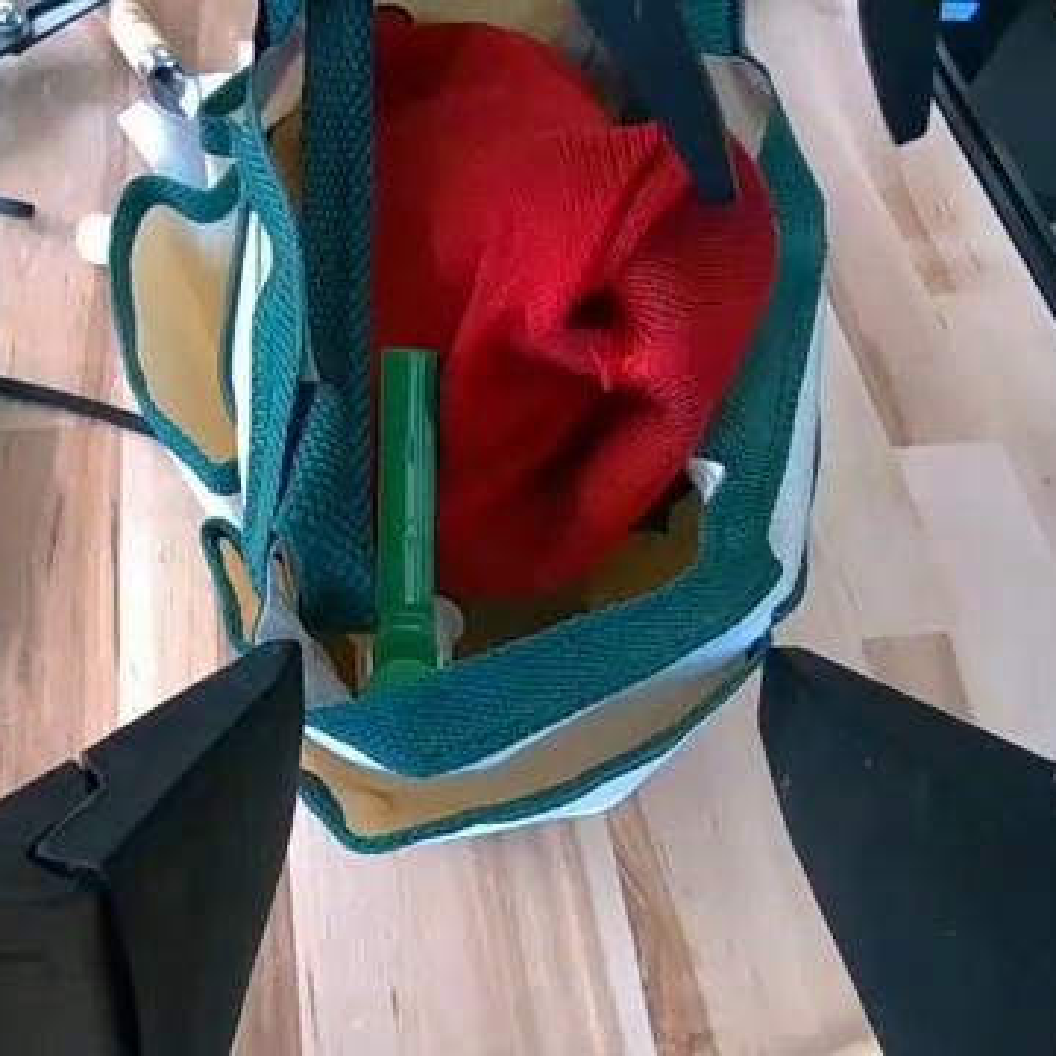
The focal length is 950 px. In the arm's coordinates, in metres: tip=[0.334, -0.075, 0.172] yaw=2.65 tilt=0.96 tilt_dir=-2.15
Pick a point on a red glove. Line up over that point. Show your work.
Red glove: pixel (588, 327)
Where the gripper would land: (417, 971)
Error right in the image ≈ 0.014 m
Error up in the image ≈ 0.071 m
Image right, in the arm's axes = (cos(yaw), sin(yaw)) = (cos(2.65), sin(2.65)) = (-0.882, 0.472)
Image up, in the arm's axes = (-sin(yaw), cos(yaw)) = (-0.472, -0.882)
Move = error right · image right + error up · image up = 0.014 · (-0.882, 0.472) + 0.071 · (-0.472, -0.882) = (-0.046, -0.056) m
New position = tip + move = (0.334, -0.075) + (-0.046, -0.056) = (0.288, -0.131) m
Distance to move = √((-0.046)² + (-0.056)²) = 0.072 m
Already lined up (within 0.02 m)? 0.072 ≥ 0.02, so no
